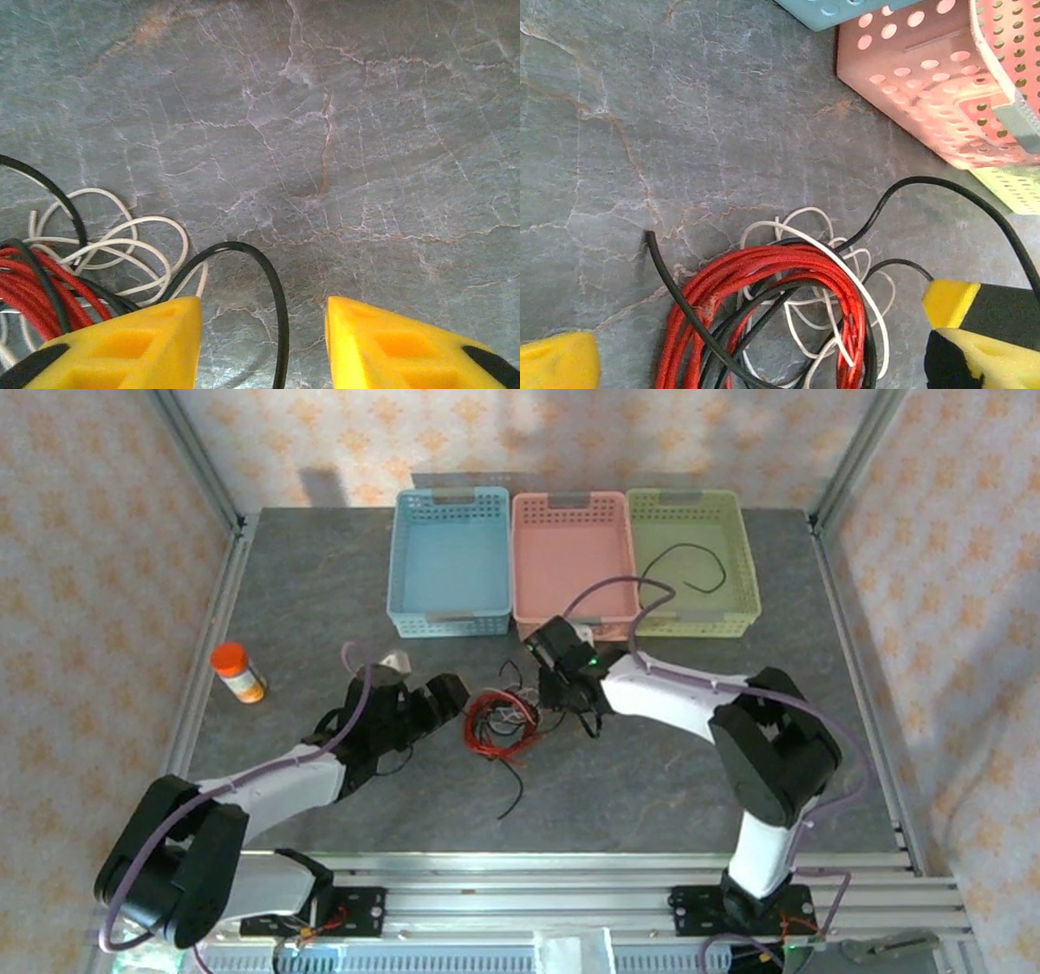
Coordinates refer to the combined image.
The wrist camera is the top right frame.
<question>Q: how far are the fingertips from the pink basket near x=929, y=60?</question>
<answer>7.3in</answer>
